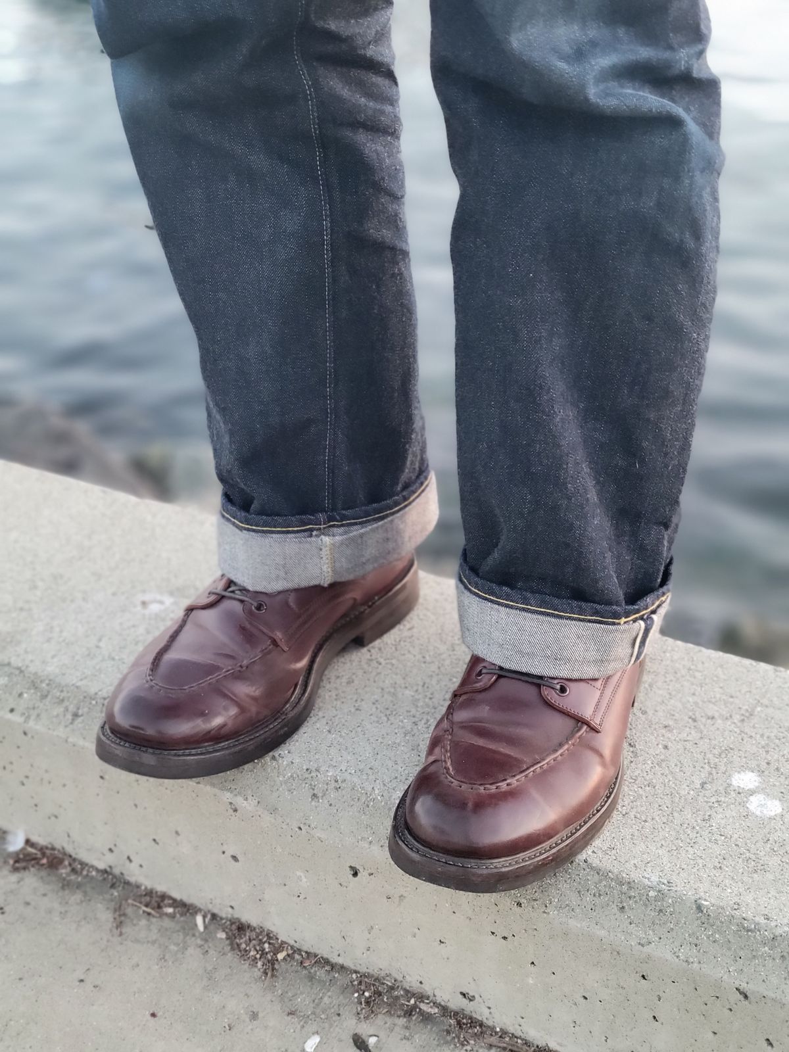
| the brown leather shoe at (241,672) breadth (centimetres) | 12.2 |
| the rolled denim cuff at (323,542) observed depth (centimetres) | 106.8 |
